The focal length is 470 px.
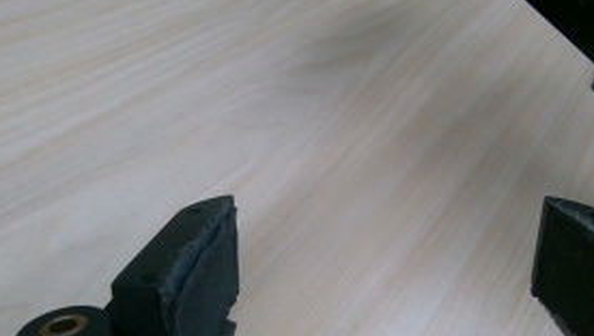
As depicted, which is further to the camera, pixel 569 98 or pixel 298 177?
pixel 569 98

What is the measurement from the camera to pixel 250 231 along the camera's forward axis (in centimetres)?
22.2

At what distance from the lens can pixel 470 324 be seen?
9.15 inches

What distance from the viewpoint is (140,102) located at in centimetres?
24.0

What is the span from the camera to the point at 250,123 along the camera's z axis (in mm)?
255

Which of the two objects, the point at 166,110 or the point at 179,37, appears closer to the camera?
the point at 166,110

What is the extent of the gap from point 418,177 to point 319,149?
6.3 cm

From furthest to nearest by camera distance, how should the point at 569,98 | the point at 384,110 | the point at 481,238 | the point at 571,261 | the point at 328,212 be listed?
the point at 569,98
the point at 384,110
the point at 481,238
the point at 328,212
the point at 571,261

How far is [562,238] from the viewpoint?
85 mm

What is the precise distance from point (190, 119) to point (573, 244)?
0.197m

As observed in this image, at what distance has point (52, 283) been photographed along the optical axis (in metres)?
0.186

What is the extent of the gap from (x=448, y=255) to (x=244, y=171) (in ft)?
0.397

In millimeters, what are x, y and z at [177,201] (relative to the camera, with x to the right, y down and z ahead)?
(-54, 16, 219)

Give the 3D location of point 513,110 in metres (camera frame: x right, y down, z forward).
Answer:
(0.163, -0.043, 0.340)

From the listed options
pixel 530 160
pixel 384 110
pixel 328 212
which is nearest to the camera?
pixel 328 212

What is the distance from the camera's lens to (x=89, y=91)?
23.4cm

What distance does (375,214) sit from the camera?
9.83 inches

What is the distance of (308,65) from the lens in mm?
291

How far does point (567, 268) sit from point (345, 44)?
0.252m

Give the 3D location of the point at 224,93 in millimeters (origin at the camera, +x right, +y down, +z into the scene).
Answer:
(-38, -40, 260)

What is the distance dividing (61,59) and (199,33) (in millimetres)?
73

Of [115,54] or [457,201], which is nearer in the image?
[115,54]

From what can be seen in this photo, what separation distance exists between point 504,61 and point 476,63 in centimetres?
3.3
